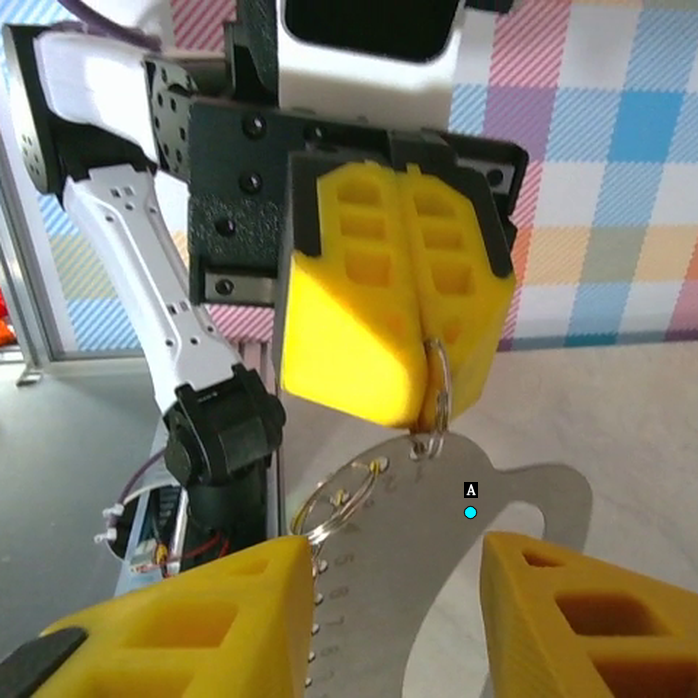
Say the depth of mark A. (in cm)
13.6 cm.
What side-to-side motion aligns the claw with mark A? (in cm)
Right 1.8 cm.
